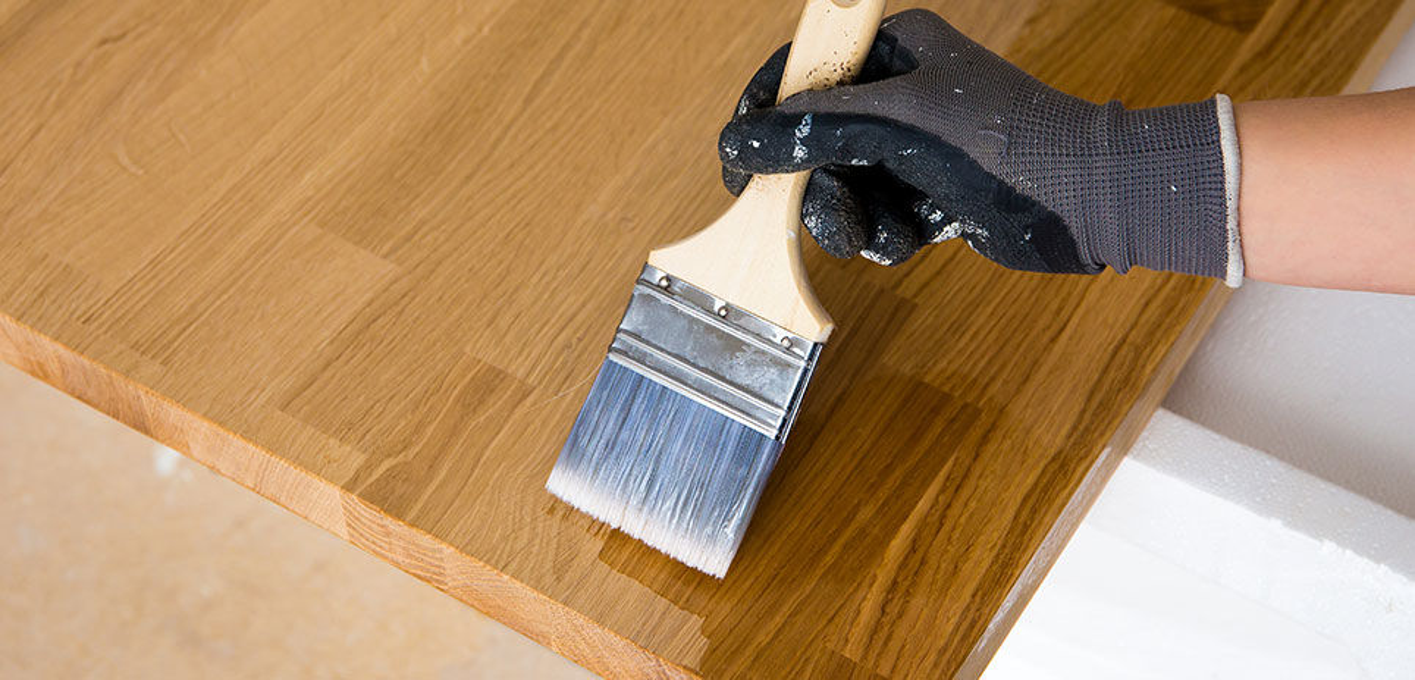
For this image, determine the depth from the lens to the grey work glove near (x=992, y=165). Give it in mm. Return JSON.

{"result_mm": 717}

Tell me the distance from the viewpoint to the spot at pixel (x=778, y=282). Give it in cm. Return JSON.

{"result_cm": 71.6}

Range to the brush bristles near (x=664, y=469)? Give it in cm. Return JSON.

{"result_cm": 73.6}

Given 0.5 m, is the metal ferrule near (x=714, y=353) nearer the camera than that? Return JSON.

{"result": false}

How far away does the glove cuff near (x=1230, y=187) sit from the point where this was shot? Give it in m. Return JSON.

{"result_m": 0.698}

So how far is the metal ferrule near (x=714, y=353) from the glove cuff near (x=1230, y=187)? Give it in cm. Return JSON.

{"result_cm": 19.7}

